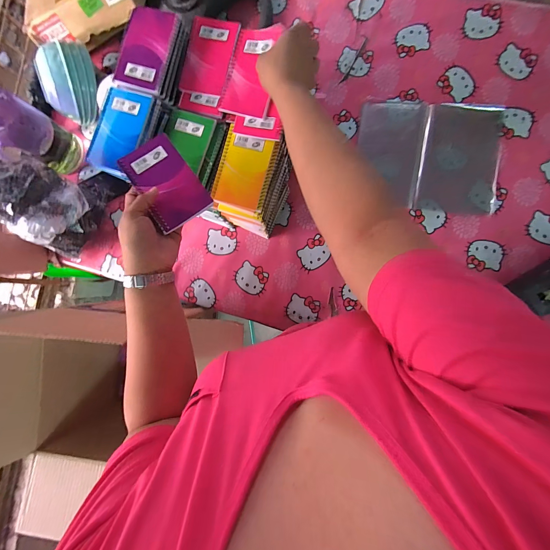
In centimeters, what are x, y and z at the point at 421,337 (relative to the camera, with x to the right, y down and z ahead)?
(10.2, 4.3, 18.0)

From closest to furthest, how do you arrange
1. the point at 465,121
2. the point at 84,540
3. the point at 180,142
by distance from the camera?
the point at 84,540 → the point at 180,142 → the point at 465,121

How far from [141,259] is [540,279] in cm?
75.5

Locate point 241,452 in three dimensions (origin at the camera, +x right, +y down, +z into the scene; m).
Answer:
(-0.026, 0.137, 0.200)

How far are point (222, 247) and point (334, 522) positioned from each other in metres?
0.594

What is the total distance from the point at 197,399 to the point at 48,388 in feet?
1.653

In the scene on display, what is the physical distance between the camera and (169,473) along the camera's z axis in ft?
0.669

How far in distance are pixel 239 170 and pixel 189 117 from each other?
0.137 metres

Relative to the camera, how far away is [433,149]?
620mm

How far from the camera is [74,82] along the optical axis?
0.587 meters

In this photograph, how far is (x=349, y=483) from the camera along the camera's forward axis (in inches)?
6.00

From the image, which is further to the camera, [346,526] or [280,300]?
[280,300]

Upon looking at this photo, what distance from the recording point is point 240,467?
188 mm

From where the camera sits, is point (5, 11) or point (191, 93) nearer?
point (191, 93)

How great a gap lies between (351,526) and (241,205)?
40.4 centimetres

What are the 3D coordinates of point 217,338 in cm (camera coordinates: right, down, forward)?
(-12.1, 13.3, 54.1)

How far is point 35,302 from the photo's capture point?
34.40 inches

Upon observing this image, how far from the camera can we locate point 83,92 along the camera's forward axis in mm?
603

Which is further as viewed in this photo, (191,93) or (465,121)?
(465,121)

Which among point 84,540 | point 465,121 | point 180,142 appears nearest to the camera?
point 84,540

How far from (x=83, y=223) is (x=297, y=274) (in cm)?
53.3

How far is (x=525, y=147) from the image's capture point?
23.63 inches

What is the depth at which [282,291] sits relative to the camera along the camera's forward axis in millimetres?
656
